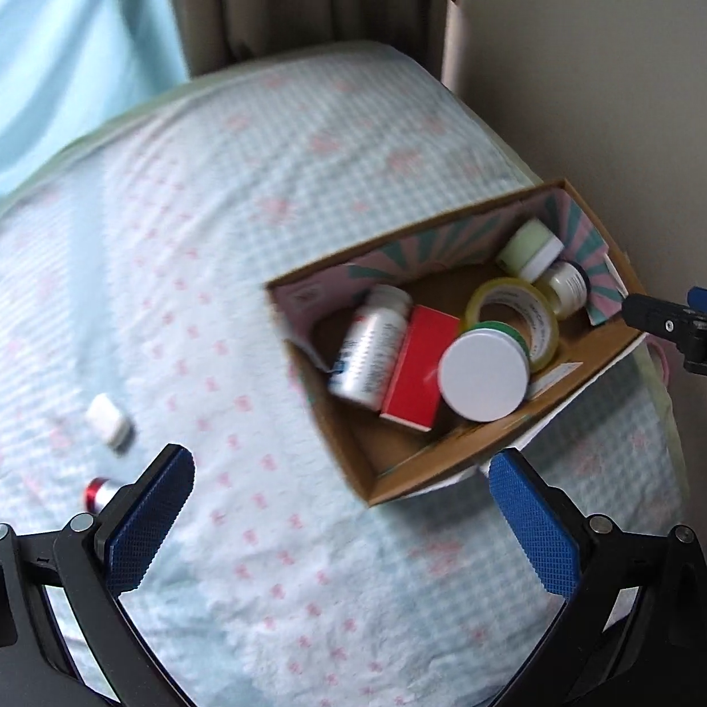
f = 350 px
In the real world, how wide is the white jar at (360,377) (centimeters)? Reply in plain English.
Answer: 4.6 cm
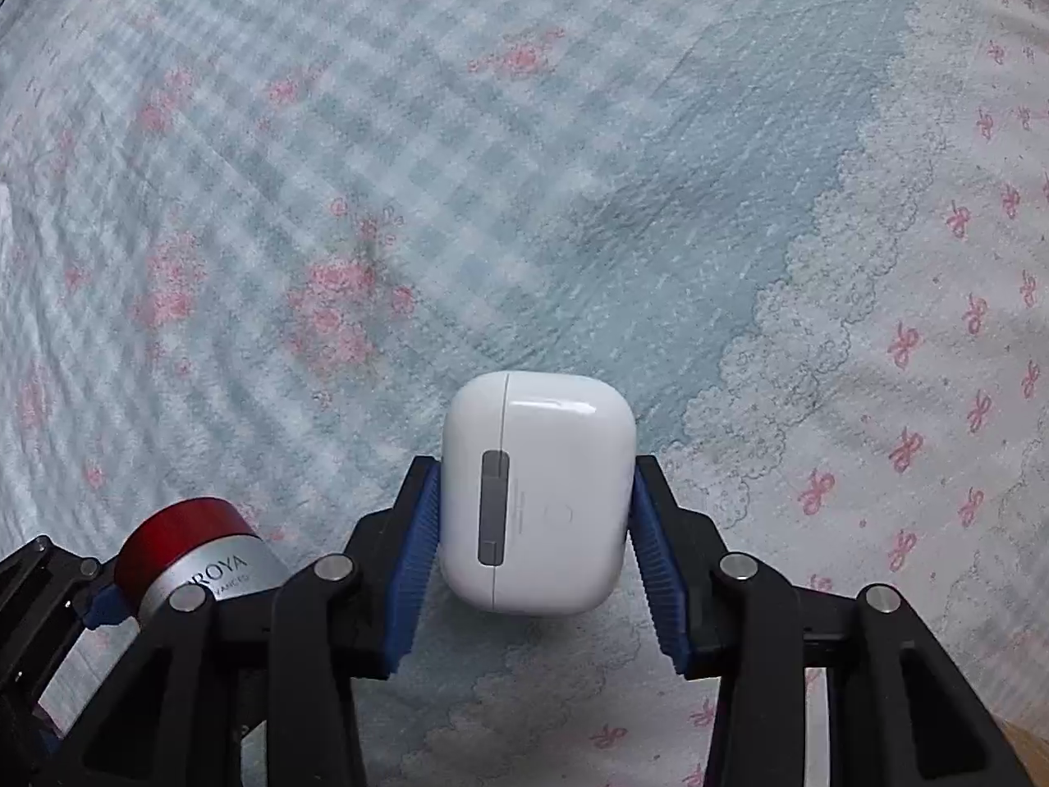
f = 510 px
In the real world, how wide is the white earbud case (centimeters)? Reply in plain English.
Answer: 4.1 cm
